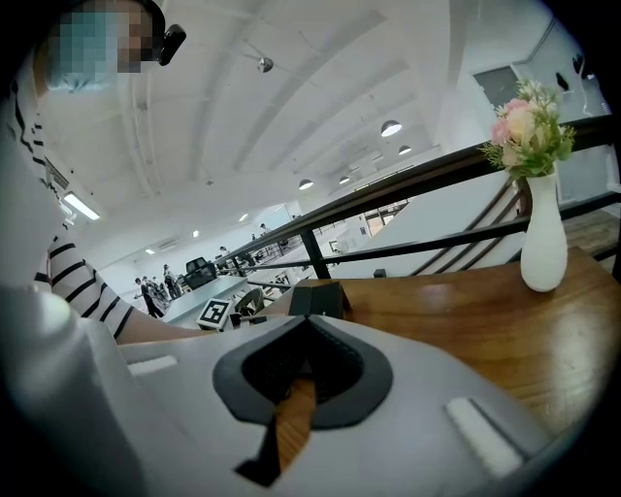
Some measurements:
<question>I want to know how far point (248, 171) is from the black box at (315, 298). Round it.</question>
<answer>6.0 m</answer>
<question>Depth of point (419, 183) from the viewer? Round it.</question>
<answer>0.4 m</answer>
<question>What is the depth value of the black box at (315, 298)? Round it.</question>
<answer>0.4 m</answer>
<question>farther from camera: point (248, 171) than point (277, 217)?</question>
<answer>no</answer>
